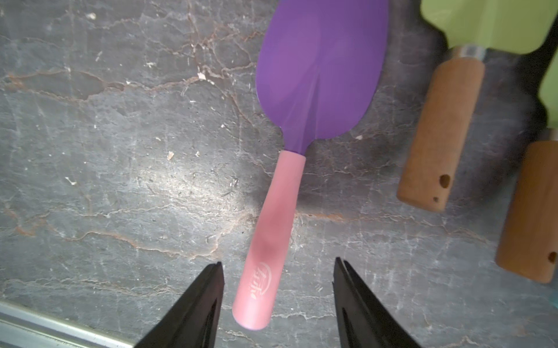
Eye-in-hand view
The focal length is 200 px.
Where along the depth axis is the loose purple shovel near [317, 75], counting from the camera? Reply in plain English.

It's roughly 120 millimetres from the lens.

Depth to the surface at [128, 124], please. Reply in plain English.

Close to 132 millimetres.

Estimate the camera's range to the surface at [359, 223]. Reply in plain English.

Estimated at 146 millimetres.

